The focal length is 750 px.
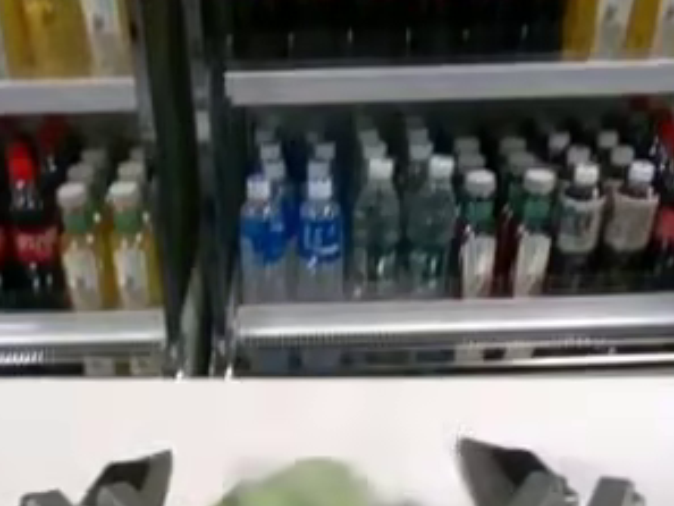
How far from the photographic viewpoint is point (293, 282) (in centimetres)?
107.7

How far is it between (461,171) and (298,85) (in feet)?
0.86

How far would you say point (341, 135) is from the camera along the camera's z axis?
117.3 centimetres

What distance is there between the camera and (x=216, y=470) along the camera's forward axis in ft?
0.79

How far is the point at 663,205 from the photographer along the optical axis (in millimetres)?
1049

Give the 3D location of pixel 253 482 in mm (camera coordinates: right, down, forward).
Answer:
(-27, 73, 235)

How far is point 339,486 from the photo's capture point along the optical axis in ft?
0.77

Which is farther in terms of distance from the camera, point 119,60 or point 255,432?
point 119,60

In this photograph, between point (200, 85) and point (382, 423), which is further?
point (200, 85)

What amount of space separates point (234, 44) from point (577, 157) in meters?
0.50

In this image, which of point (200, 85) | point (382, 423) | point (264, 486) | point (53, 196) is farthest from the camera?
point (53, 196)

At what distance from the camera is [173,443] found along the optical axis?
251mm

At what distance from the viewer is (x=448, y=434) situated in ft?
0.84

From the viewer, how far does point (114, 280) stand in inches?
41.71

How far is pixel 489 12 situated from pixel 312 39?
0.726 feet

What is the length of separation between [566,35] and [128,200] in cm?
60.9

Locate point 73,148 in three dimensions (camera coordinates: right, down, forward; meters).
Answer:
(-0.397, -0.156, 1.124)

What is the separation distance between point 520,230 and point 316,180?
289 millimetres

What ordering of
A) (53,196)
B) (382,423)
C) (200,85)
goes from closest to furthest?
1. (382,423)
2. (200,85)
3. (53,196)

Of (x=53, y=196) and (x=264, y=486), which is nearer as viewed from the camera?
(x=264, y=486)

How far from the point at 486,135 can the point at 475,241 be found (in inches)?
8.81

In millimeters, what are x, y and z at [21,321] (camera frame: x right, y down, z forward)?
(-440, 95, 1024)

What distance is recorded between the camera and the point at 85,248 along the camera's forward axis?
1035 millimetres
